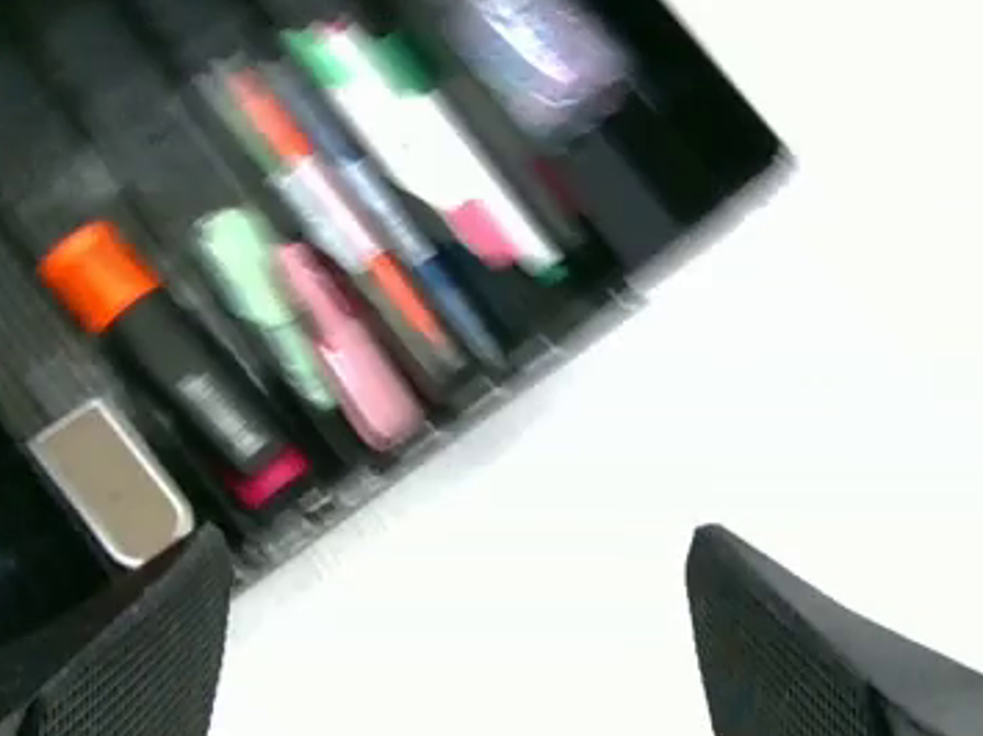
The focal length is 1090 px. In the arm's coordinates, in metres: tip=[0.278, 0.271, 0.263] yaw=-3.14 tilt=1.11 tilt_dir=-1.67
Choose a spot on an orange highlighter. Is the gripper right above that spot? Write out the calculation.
Orange highlighter: pixel (98, 278)
Where the gripper would land: (314, 597)
Offset right in the image ≈ -0.082 m
Offset up in the image ≈ 0.106 m
Image right, in the arm's axes = (cos(yaw), sin(yaw)) = (cos(-3.14), sin(-3.14)) = (-1.000, -0.002)
Image up, in the arm's axes = (-sin(yaw), cos(yaw)) = (0.002, -1.000)
Move = offset right × image right + offset up × image up = -0.082 × (-1.000, -0.002) + 0.106 × (0.002, -1.000) = (0.082, -0.106) m
Goal = tip + move = (0.278, 0.271) + (0.082, -0.106) = (0.360, 0.165) m
Distance to move = √(0.082² + (-0.106)²) = 0.134 m
Lined up (within 0.02 m)? 0.134 ≥ 0.02, so no
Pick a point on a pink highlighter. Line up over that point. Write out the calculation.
Pink highlighter: pixel (380, 405)
Where the gripper would land: (314, 597)
Offset right in the image ≈ 0.020 m
Offset up in the image ≈ 0.068 m
Image right, in the arm's axes = (cos(yaw), sin(yaw)) = (cos(-3.14), sin(-3.14)) = (-1.000, -0.002)
Image up, in the arm's axes = (-sin(yaw), cos(yaw)) = (0.002, -1.000)
Move = offset right × image right + offset up × image up = 0.020 × (-1.000, -0.002) + 0.068 × (0.002, -1.000) = (-0.020, -0.068) m
Goal = tip + move = (0.278, 0.271) + (-0.020, -0.068) = (0.258, 0.203) m
Distance to move = √((-0.020)² + (-0.068)²) = 0.071 m
Lined up before the move (within 0.02 m)? 0.071 ≥ 0.02, so no
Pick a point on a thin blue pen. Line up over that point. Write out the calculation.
Thin blue pen: pixel (411, 244)
Where the gripper would land: (314, 597)
Offset right in the image ≈ 0.031 m
Offset up in the image ≈ 0.135 m
Image right, in the arm's axes = (cos(yaw), sin(yaw)) = (cos(-3.14), sin(-3.14)) = (-1.000, -0.002)
Image up, in the arm's axes = (-sin(yaw), cos(yaw)) = (0.002, -1.000)
Move = offset right × image right + offset up × image up = 0.031 × (-1.000, -0.002) + 0.135 × (0.002, -1.000) = (-0.031, -0.135) m
Goal = tip + move = (0.278, 0.271) + (-0.031, -0.135) = (0.247, 0.136) m
Distance to move = √((-0.031)² + (-0.135)²) = 0.139 m
Lined up before the move (within 0.02 m)? 0.139 ≥ 0.02, so no
